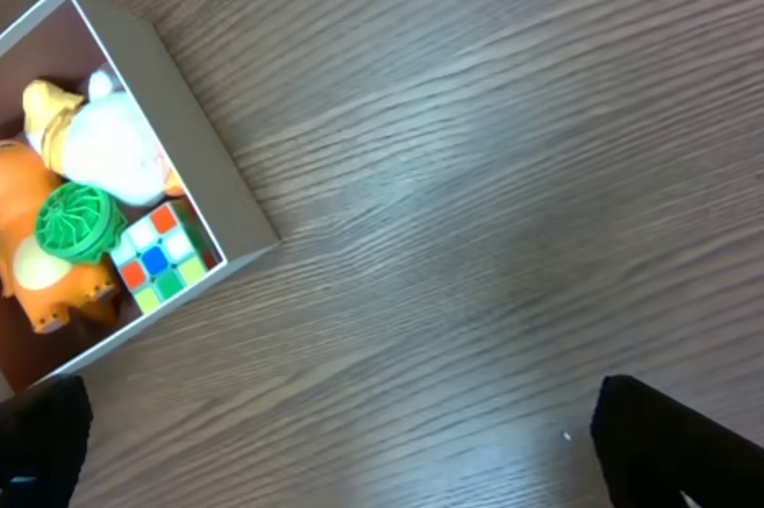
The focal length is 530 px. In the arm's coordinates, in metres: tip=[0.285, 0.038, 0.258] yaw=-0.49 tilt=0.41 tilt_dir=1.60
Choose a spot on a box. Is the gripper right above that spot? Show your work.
Box: pixel (72, 35)
Spot straight below the gripper: (420, 235)
Error right in the image ≈ -0.225 m
Error up in the image ≈ 0.131 m
Image right, in the arm's axes = (cos(yaw), sin(yaw)) = (cos(-0.49), sin(-0.49)) = (0.882, -0.471)
Image up, in the arm's axes = (-sin(yaw), cos(yaw)) = (0.471, 0.882)
Move = error right × image right + error up × image up = -0.225 × (0.882, -0.471) + 0.131 × (0.471, 0.882) = (-0.137, 0.222) m
New position = tip + move = (0.285, 0.038) + (-0.137, 0.222) = (0.148, 0.260) m
Length of the move = √((-0.137)² + 0.222²) = 0.261 m
Lined up (within 0.02 m)? 0.261 ≥ 0.02, so no
